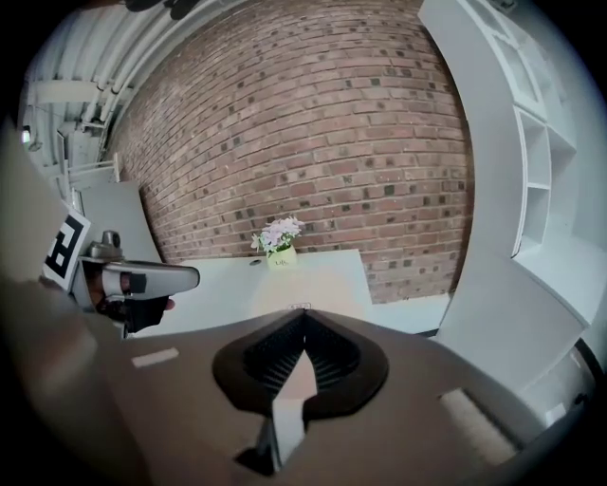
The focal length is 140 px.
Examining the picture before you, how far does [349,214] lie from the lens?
0.592m

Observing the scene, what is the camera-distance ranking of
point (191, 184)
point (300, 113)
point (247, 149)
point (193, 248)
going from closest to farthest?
point (300, 113) → point (247, 149) → point (191, 184) → point (193, 248)

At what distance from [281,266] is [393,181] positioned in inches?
22.25

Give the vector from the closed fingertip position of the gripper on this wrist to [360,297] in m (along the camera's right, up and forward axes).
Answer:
(0.150, -0.098, 0.233)

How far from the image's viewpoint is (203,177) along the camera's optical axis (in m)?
0.659

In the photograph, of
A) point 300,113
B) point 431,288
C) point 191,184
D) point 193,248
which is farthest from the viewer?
point 193,248

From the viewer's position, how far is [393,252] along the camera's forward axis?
0.612 m

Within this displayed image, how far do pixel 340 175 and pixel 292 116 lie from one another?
324 millimetres

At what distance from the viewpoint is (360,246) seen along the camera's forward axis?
2.075 feet

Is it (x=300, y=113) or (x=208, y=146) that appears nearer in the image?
(x=300, y=113)

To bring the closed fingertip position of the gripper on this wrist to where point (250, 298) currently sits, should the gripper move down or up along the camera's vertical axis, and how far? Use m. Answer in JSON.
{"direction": "down", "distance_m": 0.137}

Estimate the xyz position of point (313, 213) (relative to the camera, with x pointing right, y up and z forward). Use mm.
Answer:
(37, 114, 622)

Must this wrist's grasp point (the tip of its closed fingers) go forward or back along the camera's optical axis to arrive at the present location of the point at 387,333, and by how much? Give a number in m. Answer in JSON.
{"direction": "back", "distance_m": 0.038}

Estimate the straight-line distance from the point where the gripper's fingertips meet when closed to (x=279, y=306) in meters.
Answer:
0.301

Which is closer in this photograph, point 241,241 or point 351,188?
point 351,188

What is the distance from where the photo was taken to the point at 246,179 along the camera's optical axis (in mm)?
624

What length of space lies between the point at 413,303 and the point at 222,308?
0.939 meters

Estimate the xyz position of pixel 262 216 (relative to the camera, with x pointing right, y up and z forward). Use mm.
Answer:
(-208, 108, 676)

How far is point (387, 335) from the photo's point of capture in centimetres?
6.7

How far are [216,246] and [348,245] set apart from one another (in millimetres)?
767

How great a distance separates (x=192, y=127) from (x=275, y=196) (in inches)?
26.71

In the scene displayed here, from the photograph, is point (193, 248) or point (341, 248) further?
point (193, 248)

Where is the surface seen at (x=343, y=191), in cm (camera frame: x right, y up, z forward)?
(16.0, 19.7, 56.4)

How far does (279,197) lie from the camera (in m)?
0.627

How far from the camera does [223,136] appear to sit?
1.842 feet

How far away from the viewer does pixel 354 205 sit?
0.575 meters

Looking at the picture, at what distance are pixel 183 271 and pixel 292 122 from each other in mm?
638
